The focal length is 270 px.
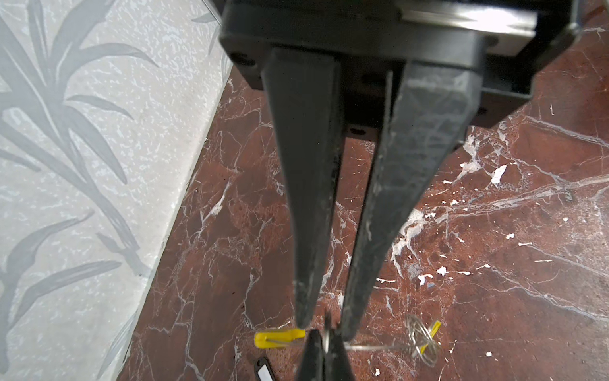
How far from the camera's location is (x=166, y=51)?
60.8 centimetres

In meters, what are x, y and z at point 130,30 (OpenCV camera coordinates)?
(-0.331, -0.287, 0.546)

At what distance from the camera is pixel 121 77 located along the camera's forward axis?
528mm

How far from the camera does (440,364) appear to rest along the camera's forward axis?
0.264 metres

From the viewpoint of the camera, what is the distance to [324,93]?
7.0cm

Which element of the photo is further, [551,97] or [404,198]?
[551,97]

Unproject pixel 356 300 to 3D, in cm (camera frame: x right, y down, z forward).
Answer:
(1.6, 3.1, 7.9)

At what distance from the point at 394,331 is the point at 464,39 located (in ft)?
0.994

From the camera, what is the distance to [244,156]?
0.541 metres

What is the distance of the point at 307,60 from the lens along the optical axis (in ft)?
0.230

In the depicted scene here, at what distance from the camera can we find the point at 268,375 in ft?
1.110

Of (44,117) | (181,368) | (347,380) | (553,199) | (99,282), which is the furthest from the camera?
(99,282)

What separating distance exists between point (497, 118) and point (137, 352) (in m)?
0.566

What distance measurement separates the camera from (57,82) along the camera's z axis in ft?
1.475

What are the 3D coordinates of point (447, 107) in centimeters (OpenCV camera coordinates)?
(3.6, -1.9, 6.4)

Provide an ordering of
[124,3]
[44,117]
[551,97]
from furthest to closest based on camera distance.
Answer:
[124,3] > [44,117] > [551,97]

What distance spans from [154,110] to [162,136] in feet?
0.165

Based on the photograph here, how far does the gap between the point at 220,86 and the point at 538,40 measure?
72.8 cm

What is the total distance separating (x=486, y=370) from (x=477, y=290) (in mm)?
69

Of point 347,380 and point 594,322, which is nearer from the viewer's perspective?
point 347,380

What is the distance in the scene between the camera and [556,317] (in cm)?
23.6

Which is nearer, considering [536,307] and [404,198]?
[404,198]

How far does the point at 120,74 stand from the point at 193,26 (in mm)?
231
